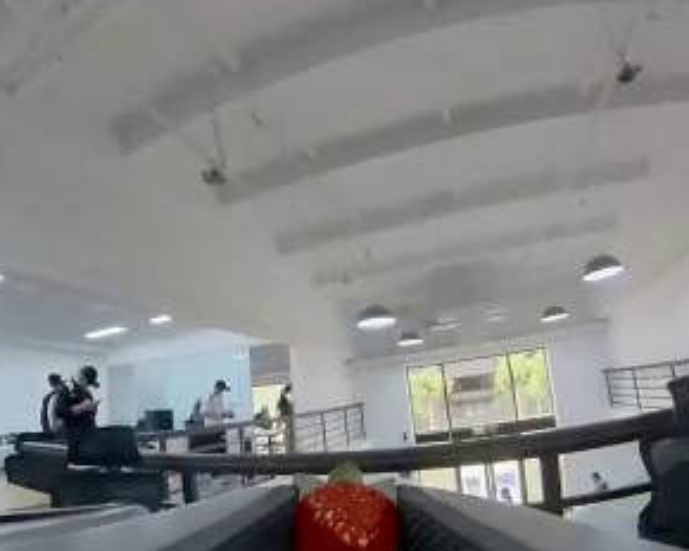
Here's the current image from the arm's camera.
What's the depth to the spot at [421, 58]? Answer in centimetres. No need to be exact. 273
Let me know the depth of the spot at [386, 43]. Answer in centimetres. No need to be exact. 231
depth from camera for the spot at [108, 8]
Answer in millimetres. 1645
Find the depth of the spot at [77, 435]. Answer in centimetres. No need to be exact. 124
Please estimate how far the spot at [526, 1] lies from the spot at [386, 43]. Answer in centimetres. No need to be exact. 102
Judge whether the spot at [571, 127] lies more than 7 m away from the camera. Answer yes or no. no
